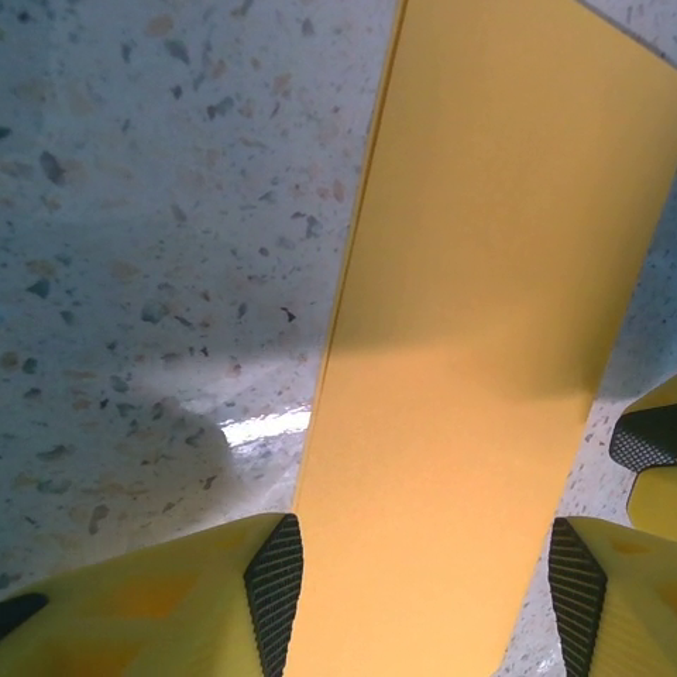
How far ahead of the fingertips, along the approach axis, is the paper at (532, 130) in mm?
Answer: 56
how much do i slide the jaws over and up or down so they're lined up on the paper
Measure in mm. Positive means right and down.
Answer: (22, -59)
